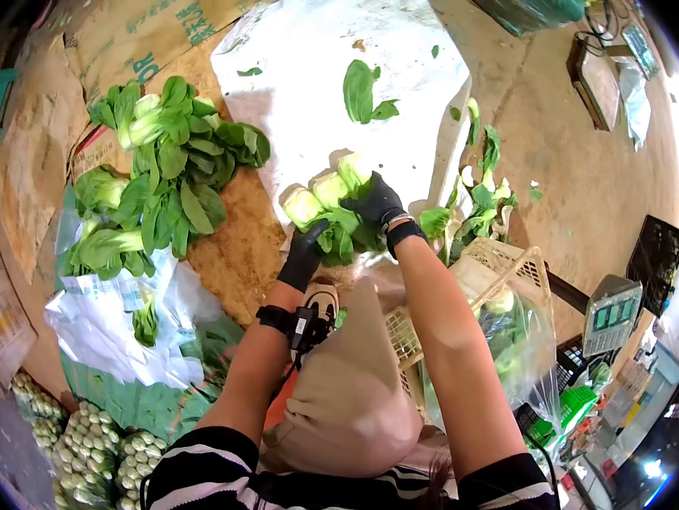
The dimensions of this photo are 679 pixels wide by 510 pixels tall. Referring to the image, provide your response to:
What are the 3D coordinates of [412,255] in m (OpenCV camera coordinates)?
(0.096, 0.001, 0.335)

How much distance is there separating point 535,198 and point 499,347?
48.3 cm

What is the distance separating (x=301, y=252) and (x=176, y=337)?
1.382 feet

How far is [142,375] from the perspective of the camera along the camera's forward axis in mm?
501

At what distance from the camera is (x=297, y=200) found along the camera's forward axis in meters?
0.452

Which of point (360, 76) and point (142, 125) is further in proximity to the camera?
point (360, 76)

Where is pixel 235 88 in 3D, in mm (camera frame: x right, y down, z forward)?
(-202, -331, 409)

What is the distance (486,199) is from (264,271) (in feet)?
1.808

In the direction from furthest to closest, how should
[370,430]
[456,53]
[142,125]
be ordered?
1. [456,53]
2. [142,125]
3. [370,430]

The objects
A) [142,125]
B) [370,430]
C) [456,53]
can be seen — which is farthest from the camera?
[456,53]

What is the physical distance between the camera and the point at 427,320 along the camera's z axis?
0.297 metres

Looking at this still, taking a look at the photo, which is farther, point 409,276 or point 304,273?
point 304,273

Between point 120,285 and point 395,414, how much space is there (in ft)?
2.083

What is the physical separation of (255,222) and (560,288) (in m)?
0.736

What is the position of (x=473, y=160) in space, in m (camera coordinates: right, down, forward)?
(0.321, -0.225, 0.536)

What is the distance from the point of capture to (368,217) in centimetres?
40.7

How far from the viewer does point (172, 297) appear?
1.700 feet

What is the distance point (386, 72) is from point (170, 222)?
0.516 metres

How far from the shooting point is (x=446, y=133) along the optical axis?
0.508 m

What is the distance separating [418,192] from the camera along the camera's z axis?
1.788 ft

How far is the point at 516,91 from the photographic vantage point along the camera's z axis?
1.593ft

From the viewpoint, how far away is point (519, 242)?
2.078 ft
